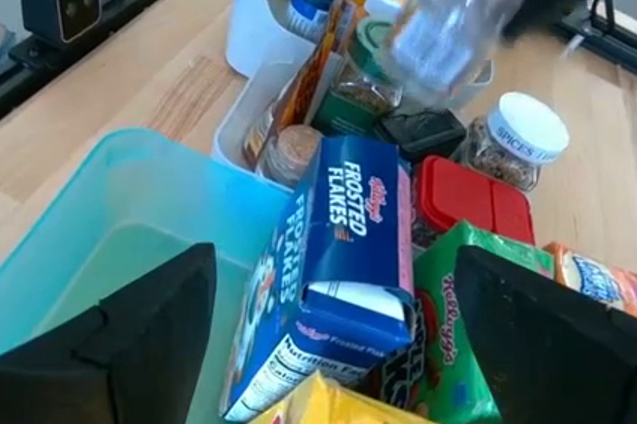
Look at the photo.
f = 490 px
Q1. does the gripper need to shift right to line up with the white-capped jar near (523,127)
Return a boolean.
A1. true

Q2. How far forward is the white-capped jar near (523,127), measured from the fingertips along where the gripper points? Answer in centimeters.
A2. 16.6 cm

